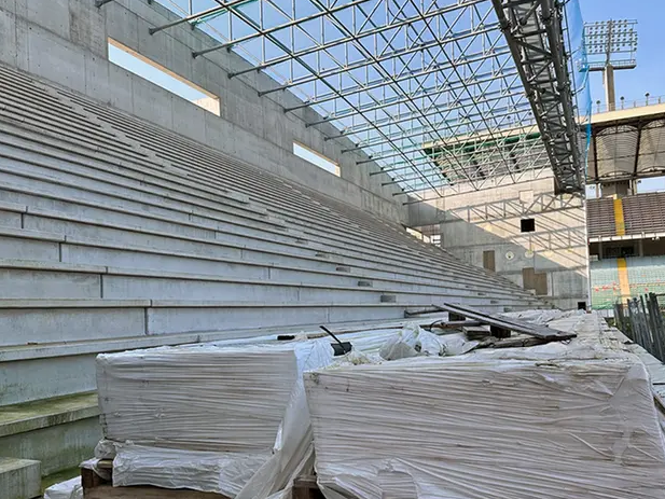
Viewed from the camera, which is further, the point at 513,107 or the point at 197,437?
the point at 513,107

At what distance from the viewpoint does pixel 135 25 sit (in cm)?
1299

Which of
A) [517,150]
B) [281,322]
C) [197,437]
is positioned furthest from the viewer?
[517,150]

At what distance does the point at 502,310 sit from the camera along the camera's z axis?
50.4 feet

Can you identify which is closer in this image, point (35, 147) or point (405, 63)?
point (35, 147)

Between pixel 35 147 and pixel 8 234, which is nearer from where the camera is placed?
pixel 8 234

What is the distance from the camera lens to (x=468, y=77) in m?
18.2

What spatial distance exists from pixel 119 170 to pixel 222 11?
7.07 metres

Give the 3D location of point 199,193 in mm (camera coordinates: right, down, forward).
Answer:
(-2248, -947, 9381)

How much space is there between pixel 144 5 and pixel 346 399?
14096mm

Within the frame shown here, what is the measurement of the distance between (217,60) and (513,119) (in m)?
12.3

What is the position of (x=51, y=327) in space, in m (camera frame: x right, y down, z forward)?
(-1.85, 0.51, 3.59)

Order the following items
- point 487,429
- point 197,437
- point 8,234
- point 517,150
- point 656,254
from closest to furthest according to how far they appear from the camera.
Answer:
point 487,429 < point 197,437 < point 8,234 < point 517,150 < point 656,254

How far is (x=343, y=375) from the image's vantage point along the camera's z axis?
4.99 ft

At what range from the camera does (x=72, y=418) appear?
2852 mm

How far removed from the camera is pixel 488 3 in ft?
48.5

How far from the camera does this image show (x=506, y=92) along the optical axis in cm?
1926

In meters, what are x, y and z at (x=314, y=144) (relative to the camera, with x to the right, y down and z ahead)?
(-0.70, -3.88, 20.87)

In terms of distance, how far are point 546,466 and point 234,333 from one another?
4119 mm

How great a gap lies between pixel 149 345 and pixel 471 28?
14062mm

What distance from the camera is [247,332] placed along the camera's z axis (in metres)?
5.44

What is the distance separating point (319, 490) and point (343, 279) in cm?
842

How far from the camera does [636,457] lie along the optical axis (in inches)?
51.9
